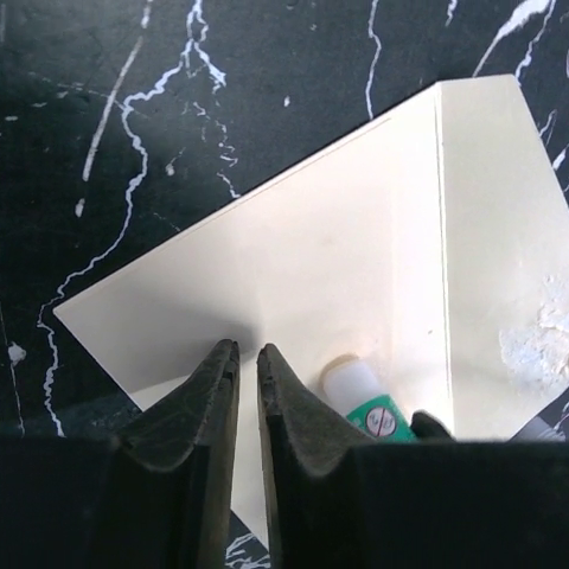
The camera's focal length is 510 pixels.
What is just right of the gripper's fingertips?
It is a small container with a white end and a green body, partly hidden by the gripper.

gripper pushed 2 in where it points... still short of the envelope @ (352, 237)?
no

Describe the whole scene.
A cream envelope with its flap open lies at an angle on a black surface with white marble-like veins. A green and white container is on it, partly hidden by a dark two-fingered gripper that reaches in from the bottom. The flap has a rough, worn patch near the right edge of the picture.

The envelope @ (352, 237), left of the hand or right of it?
right

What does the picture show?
A dark gripper is above a cream envelope and a small green and white container on a black marble-patterned surface.

